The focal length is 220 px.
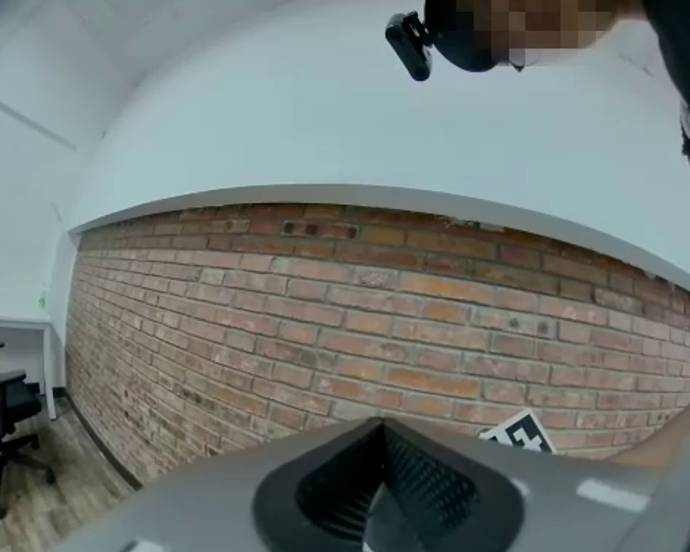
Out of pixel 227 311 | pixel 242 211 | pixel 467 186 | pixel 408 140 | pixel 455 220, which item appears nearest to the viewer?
pixel 467 186

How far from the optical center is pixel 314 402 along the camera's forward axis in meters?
0.518

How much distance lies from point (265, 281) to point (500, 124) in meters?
0.737

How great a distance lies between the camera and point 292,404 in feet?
1.747

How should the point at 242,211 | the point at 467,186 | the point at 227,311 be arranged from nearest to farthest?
the point at 467,186 → the point at 227,311 → the point at 242,211

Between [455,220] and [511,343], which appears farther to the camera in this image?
[455,220]

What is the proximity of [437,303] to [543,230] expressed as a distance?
0.315 meters

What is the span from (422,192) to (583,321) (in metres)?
0.532

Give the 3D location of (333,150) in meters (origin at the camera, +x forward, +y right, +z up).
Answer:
(0.506, -0.034, 0.293)

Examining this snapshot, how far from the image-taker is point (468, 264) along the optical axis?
496mm

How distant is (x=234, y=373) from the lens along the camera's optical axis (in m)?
0.603

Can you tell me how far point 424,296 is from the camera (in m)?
0.509

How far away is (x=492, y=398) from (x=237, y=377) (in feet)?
2.285

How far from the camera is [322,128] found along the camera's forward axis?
535 mm

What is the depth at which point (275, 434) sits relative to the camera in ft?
1.717

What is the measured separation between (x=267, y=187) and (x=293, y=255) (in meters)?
0.190

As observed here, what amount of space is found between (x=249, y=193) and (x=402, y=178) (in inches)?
15.93

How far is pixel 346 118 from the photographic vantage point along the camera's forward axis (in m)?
0.524

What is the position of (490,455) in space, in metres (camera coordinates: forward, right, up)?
(0.048, 0.047, -0.059)

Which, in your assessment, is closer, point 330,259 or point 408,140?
point 408,140

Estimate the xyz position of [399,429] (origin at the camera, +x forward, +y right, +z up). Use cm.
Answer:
(8.3, 2.3, -6.8)

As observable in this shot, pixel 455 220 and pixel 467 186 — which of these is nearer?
pixel 467 186

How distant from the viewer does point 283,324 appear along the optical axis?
0.593 metres
